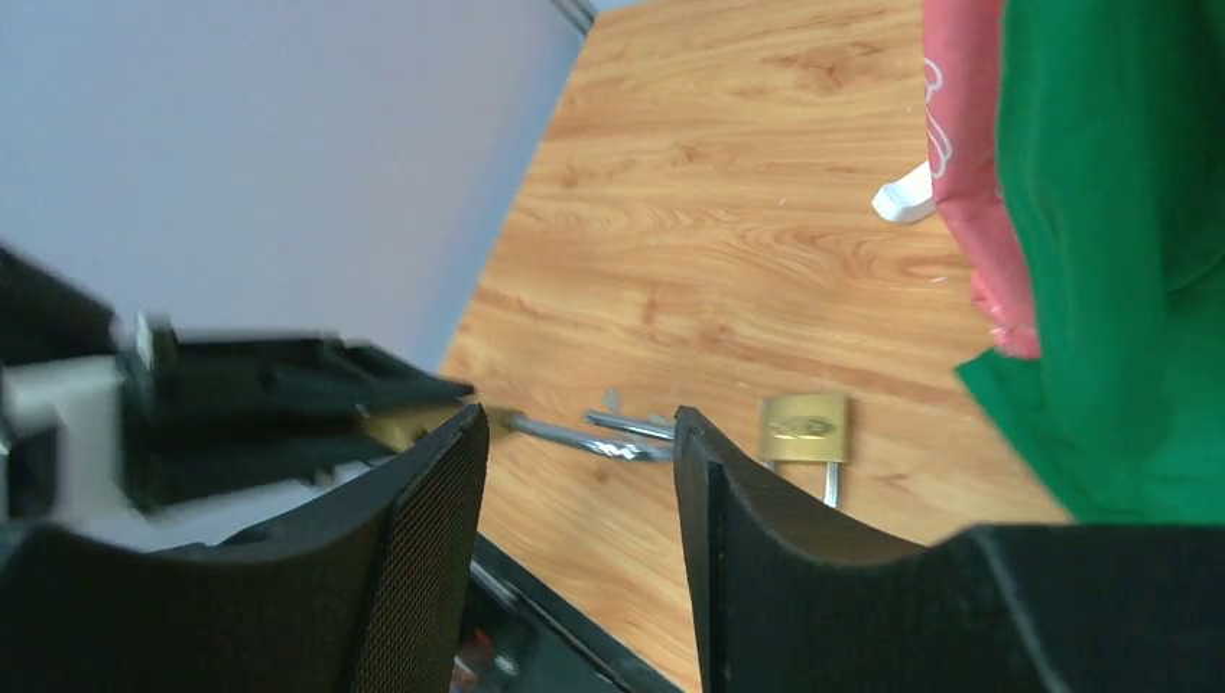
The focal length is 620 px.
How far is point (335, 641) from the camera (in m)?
0.065
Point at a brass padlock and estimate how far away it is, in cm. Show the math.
Position in the image: (805, 433)
Opposite edges: (760, 449), (847, 449)
Apparent size = 847 - 760 = 87 px
True size ≈ 6.4 cm
Distance from the camera = focal length × true size / apparent size = 620 × 6.4 / 87 = 45.6 cm
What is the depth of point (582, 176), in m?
0.777
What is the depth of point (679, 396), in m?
0.562
